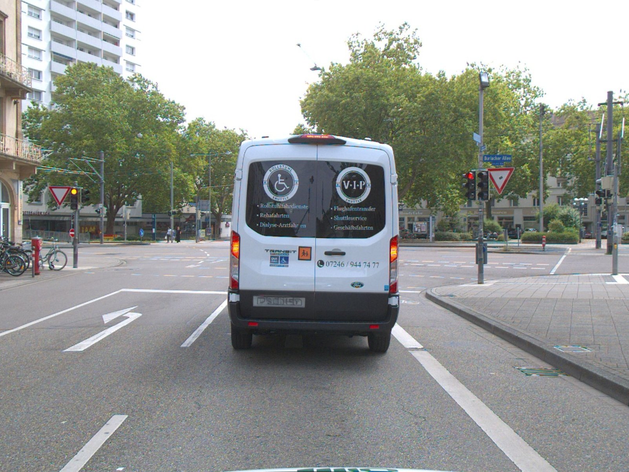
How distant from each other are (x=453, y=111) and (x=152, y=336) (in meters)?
54.2

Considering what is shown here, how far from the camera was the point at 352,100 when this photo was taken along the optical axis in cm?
5842

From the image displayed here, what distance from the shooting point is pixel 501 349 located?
839 cm

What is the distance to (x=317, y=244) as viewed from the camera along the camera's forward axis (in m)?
7.08

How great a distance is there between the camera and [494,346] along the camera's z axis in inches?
341

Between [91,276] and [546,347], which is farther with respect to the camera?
[91,276]

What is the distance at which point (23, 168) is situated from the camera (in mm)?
33424

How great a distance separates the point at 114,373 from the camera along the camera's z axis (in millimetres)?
6753

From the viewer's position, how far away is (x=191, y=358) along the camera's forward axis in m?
7.38

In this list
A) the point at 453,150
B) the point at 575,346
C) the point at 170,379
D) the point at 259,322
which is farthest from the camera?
the point at 453,150

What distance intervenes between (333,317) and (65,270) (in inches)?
760

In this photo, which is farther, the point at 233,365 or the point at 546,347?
the point at 546,347

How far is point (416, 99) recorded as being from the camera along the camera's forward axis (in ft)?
191

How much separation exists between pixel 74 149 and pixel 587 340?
7639 cm

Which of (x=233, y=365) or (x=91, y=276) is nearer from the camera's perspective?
(x=233, y=365)

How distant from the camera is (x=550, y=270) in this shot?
76.1 ft

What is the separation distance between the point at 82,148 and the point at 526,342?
72593 mm

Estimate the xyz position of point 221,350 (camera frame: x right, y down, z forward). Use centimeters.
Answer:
(-116, 137, 797)

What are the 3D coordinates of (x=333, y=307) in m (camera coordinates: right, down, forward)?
(0.21, 0.76, 7.04)

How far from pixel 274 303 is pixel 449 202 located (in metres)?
68.2

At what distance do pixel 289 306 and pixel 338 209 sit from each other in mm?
1176

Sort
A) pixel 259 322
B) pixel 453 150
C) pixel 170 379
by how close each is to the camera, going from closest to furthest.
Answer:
pixel 170 379 < pixel 259 322 < pixel 453 150

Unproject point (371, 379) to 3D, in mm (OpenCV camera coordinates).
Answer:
(596, 1428, 6632)
